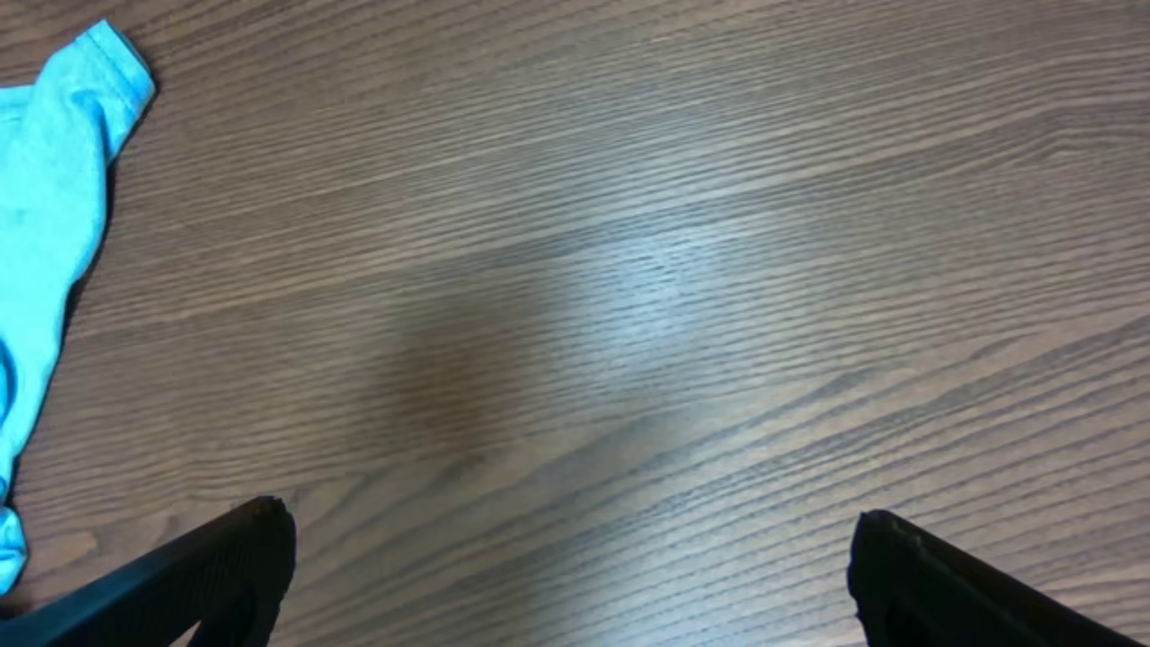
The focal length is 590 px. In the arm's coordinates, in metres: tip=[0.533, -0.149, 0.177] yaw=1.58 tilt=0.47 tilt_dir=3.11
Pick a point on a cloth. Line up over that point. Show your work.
Cloth: at (69, 115)
Spot straight below the gripper: (566, 403)
Error right in the image ≈ -0.220 m
Error up in the image ≈ 0.126 m
Image right, in the arm's axes = (cos(yaw), sin(yaw)) = (cos(1.58), sin(1.58)) = (-0.009, 1.000)
Image up, in the arm's axes = (-sin(yaw), cos(yaw)) = (-1.000, -0.009)
Move = error right × image right + error up × image up = -0.220 × (-0.009, 1.000) + 0.126 × (-1.000, -0.009) = (-0.124, -0.221) m
Goal = tip + move = (0.533, -0.149) + (-0.124, -0.221) = (0.409, -0.370) m
Distance to move = √((-0.124)² + (-0.221)²) = 0.253 m
Lined up already (within 0.02 m)? 0.253 ≥ 0.02, so no
